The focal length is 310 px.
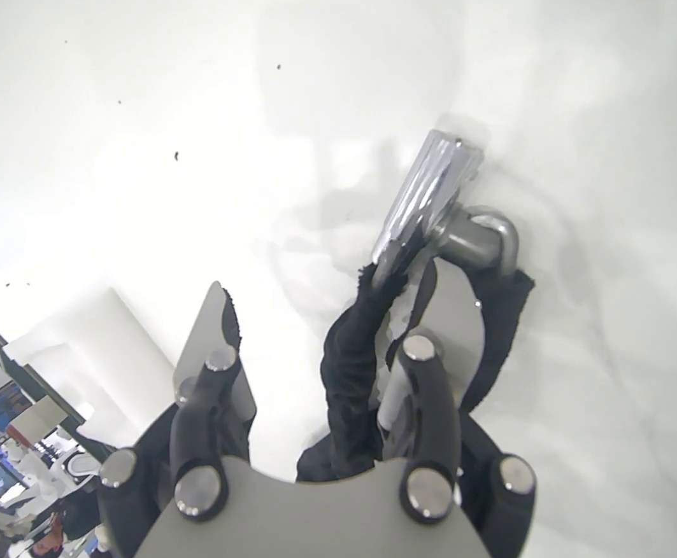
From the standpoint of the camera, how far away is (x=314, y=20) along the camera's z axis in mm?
98

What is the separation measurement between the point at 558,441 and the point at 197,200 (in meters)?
0.22

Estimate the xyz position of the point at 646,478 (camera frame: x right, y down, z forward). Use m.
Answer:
(0.147, 0.095, 0.137)

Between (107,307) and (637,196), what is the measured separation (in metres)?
0.31

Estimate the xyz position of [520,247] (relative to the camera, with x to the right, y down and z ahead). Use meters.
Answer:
(0.065, -0.011, 0.111)

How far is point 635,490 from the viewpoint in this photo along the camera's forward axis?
143mm

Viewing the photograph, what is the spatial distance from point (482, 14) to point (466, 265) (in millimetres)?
72

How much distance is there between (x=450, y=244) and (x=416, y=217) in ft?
0.05

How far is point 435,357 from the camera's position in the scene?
0.270 ft

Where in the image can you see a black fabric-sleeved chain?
[351,370]

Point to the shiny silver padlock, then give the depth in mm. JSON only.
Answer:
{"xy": [424, 192], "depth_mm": 99}

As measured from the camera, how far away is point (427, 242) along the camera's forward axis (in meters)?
0.11

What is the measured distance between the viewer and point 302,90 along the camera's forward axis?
11.1cm

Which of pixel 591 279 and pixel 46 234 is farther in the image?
pixel 46 234

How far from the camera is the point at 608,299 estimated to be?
4.25 inches

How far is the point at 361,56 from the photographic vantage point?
0.10m

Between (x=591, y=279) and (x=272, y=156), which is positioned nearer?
(x=591, y=279)

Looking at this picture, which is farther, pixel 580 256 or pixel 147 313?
pixel 147 313

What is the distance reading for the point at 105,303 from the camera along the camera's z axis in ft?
0.76
